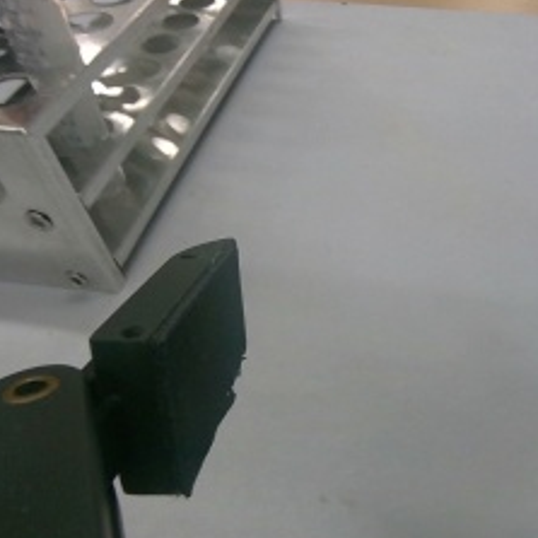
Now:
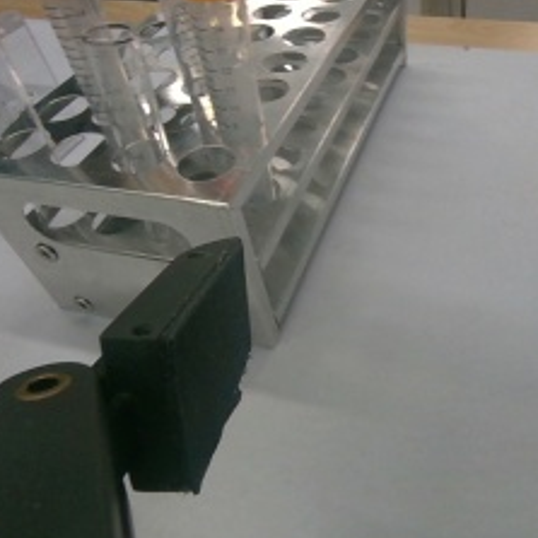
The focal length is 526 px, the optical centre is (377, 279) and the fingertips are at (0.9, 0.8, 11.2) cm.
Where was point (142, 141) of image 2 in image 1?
out of view
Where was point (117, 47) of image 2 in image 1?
out of view
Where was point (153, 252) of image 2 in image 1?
out of view
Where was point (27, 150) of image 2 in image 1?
out of view
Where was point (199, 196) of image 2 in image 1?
out of view
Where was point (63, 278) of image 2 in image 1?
out of view
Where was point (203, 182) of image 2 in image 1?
[1, 107]
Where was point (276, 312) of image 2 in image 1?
[116, 255]
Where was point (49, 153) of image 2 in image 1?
out of view
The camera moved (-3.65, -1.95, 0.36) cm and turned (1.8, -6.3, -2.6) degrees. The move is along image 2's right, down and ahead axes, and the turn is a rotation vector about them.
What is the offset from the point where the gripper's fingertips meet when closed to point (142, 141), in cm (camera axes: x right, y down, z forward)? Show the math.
Same point in image 1: out of view, so can't triangulate
Depth ≈ 17.6 cm
Right of the camera = (x − centre x) × depth ÷ focal length = (142 − 377) × 17.6 ÷ 526 = -7.9 cm
Down from the camera = (y − centre y) × depth ÷ focal length = (141 − 279) × 17.6 ÷ 526 = -4.6 cm
From the fingertips = (right, down, depth) − fingertips = (-7.9, -4.6, 17.6) − (0.9, 0.8, 11.2) = (-8.8, -5.4, 6.4) cm
Between the fingers? no
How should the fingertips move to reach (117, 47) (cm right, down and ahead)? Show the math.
Same point in image 1: out of view, so can't triangulate
Depth ≈ 16.9 cm
Right of the camera = (x − centre x) × depth ÷ focal length = (117 − 377) × 16.9 ÷ 526 = -8.4 cm
Down from the camera = (y − centre y) × depth ÷ focal length = (47 − 279) × 16.9 ÷ 526 = -7.5 cm
From the fingertips = (right, down, depth) − fingertips = (-8.4, -7.5, 16.9) − (0.9, 0.8, 11.2) = (-9.3, -8.3, 5.7) cm
Between the fingers? no
